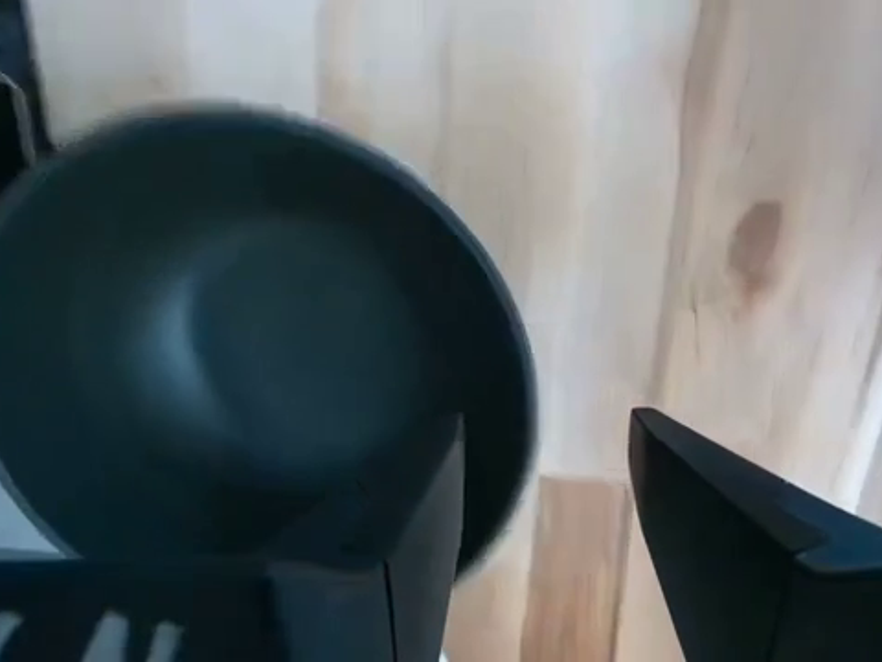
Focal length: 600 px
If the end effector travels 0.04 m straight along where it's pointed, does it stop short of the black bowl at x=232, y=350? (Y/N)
Y.
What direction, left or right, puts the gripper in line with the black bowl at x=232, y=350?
Left.
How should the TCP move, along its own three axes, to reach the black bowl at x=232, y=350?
0.106 m to the left, 0.026 m down and 0.101 m forward.
